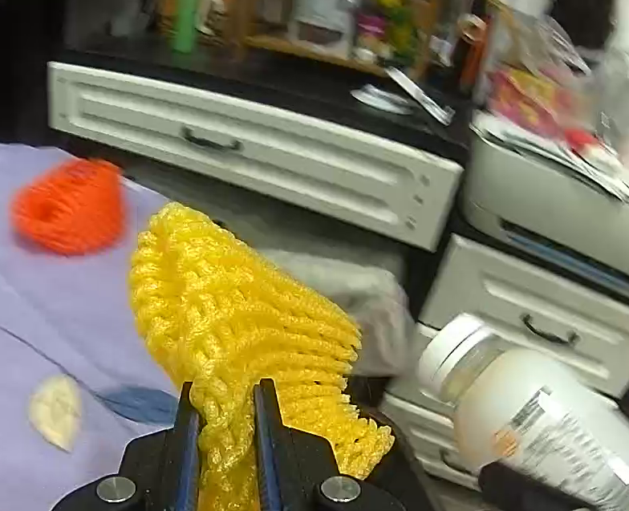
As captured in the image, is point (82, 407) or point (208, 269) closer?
point (208, 269)

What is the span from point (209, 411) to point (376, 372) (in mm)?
770

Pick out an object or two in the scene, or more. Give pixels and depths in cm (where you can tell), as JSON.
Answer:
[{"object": "yellow foam fruit net", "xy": [237, 318]}, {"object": "orange foam net", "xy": [68, 206]}, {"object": "printer", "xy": [574, 214], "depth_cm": 62.0}]

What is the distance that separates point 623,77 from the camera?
684 millimetres

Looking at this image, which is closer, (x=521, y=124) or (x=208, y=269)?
(x=208, y=269)

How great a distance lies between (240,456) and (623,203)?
0.663 metres

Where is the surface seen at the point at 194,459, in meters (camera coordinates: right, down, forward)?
(-0.022, 0.040, 0.088)

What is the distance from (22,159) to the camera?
0.444 metres

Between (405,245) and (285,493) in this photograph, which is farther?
(405,245)

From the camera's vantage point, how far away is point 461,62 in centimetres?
91.0

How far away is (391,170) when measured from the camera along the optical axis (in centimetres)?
72.0

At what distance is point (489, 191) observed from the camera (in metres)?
0.668

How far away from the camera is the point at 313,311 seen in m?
0.160

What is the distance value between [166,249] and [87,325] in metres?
0.174

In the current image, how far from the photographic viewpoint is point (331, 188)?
0.767m

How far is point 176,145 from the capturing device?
816 millimetres

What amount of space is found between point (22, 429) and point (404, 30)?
92.3 centimetres

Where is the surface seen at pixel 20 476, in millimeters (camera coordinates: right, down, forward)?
(-136, 106, 186)
